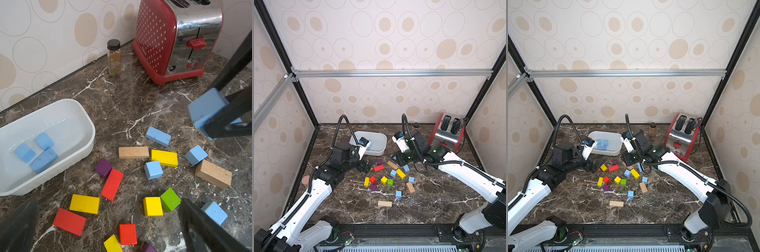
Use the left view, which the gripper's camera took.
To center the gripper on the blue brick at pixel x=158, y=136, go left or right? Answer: Right.
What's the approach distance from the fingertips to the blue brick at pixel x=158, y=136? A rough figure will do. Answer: 0.26 meters.
